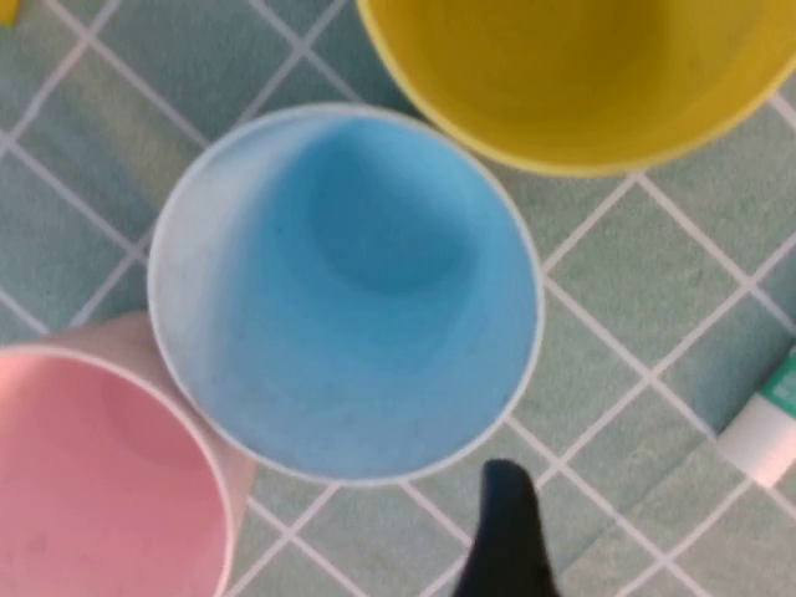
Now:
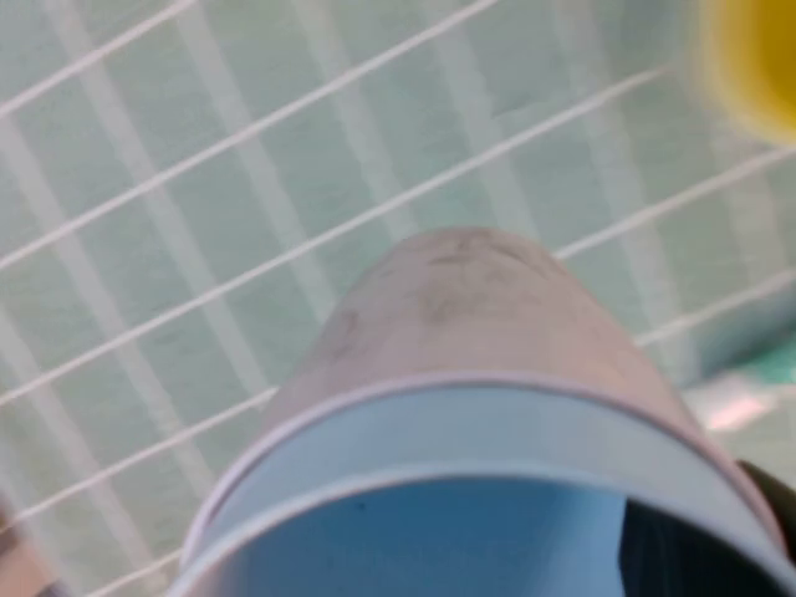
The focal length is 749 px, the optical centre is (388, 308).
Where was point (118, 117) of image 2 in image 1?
out of view
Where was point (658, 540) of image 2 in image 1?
on the gripper
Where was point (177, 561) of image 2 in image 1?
out of view
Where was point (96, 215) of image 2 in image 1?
out of view
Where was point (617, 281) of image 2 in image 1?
[560, 333]
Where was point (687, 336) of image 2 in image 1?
[673, 366]
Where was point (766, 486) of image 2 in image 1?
on the gripper
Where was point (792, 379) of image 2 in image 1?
out of view
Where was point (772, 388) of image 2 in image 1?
out of view
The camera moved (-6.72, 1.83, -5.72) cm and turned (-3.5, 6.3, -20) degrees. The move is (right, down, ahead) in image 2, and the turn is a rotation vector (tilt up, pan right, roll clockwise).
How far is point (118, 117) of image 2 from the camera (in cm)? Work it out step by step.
Match in image 1: out of view, so can't triangulate
Estimated depth ≈ 28.9 cm
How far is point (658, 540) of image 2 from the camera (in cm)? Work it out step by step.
Match in image 1: it moves with the camera, so can't triangulate
Estimated depth ≈ 9.8 cm
